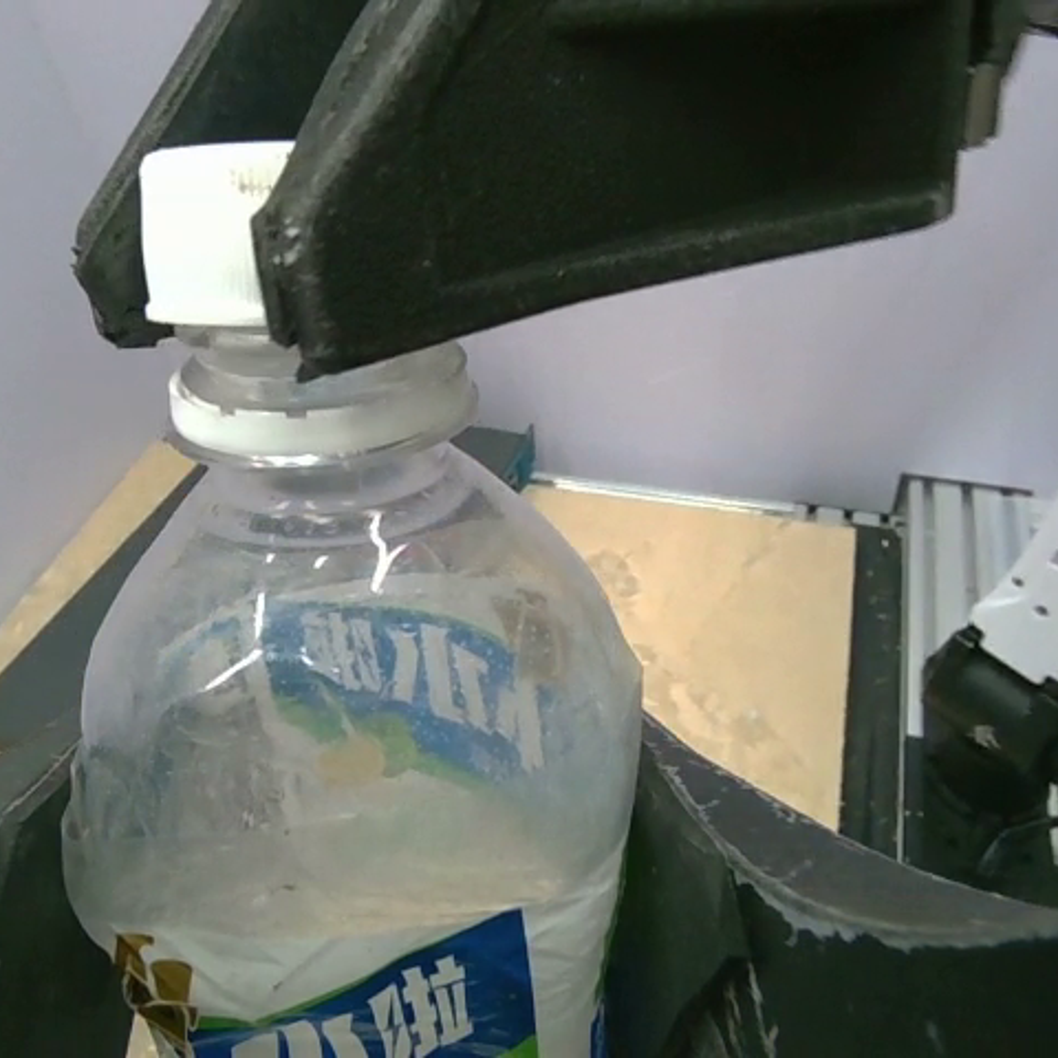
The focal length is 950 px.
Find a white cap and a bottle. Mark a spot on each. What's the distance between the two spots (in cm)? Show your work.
White cap: at (208, 181), depth ~ 8.0 cm
Bottle: at (351, 803), depth ~ 9.1 cm
Difference across the image ~ 5.7 cm
Depth difference = 9.1 - 8.0 = 1.1 cm
Distance = sqrt(difference across the image**2 + depth difference**2) = sqrt(5.7**2 + 1.1**2) = 5.8 cm
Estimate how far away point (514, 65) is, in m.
0.081
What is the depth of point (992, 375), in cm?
72.8
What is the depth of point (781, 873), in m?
0.074
